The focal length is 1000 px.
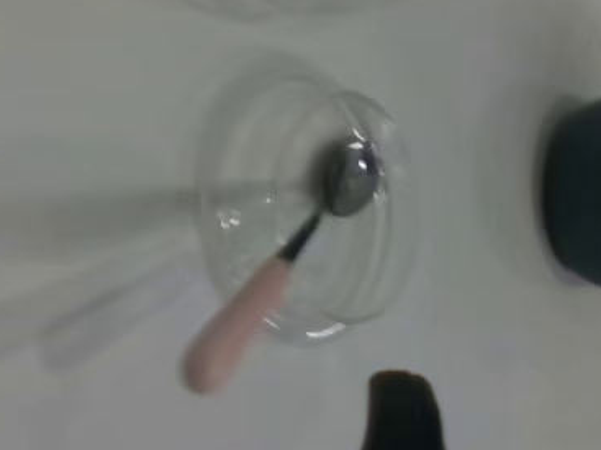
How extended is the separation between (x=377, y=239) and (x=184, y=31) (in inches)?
4.42

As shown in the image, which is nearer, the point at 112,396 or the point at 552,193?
the point at 112,396

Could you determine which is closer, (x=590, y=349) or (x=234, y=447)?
(x=234, y=447)

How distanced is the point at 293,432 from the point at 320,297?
46 mm

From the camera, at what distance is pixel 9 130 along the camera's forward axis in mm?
249

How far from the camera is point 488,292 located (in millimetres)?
426

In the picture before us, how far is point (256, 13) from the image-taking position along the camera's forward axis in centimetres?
31.9

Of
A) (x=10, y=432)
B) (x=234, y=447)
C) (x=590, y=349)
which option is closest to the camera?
(x=10, y=432)

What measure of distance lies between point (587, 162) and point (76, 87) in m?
0.263

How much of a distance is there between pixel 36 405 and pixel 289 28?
149 mm

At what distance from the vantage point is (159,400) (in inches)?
11.18

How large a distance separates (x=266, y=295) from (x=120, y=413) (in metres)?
0.053

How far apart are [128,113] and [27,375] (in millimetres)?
77

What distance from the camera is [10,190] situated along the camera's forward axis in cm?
24.8

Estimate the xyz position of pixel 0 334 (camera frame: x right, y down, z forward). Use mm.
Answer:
(-73, 27, 245)

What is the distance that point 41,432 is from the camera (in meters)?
0.253

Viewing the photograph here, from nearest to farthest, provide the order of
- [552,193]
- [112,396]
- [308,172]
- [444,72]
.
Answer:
1. [112,396]
2. [308,172]
3. [444,72]
4. [552,193]

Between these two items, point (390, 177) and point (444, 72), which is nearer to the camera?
point (390, 177)

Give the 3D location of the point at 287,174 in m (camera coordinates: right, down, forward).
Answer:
(-0.004, -0.017, 0.327)

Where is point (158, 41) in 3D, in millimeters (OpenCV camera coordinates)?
(-41, -53, 287)

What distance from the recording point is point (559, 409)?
0.473 meters

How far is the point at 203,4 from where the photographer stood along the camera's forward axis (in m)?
0.301

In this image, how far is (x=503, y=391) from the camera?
0.434 metres
